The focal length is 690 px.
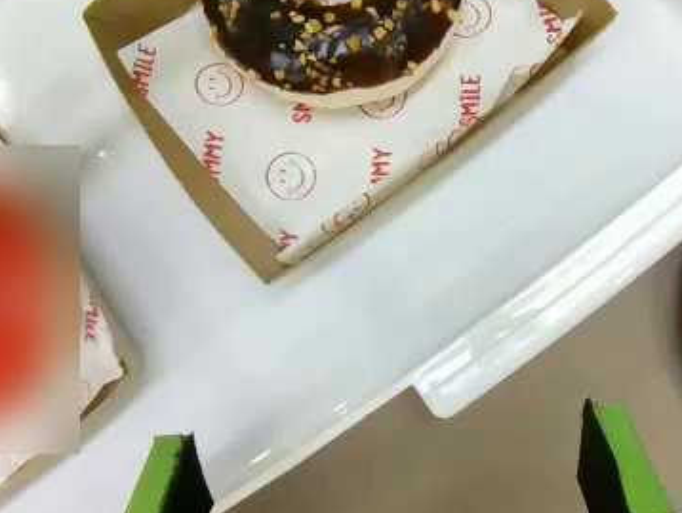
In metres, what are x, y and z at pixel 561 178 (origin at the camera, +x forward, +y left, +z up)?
(0.228, -0.076, 0.027)

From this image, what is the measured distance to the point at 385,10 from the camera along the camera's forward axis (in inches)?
8.24

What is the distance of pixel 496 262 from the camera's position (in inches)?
9.08

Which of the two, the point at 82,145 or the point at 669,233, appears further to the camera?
the point at 82,145

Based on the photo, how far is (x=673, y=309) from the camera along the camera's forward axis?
0.737ft

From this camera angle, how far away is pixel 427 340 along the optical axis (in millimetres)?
233

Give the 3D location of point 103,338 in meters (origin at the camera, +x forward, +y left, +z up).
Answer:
(0.250, 0.090, -0.031)

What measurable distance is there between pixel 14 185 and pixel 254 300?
0.11 metres

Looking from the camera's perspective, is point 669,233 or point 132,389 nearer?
point 669,233

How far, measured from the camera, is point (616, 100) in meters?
0.23

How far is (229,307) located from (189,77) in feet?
0.29

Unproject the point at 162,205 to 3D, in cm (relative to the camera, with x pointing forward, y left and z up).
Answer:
(25.7, 6.8, 2.0)

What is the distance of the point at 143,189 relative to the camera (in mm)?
259

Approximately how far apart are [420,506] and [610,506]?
13.0cm

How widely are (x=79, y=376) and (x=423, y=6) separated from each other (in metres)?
0.18

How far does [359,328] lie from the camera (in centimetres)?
23.9

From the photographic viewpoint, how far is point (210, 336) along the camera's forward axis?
0.816ft

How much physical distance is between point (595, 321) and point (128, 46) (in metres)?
0.20

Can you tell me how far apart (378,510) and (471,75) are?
0.524 ft

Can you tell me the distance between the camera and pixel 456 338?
9.09 inches
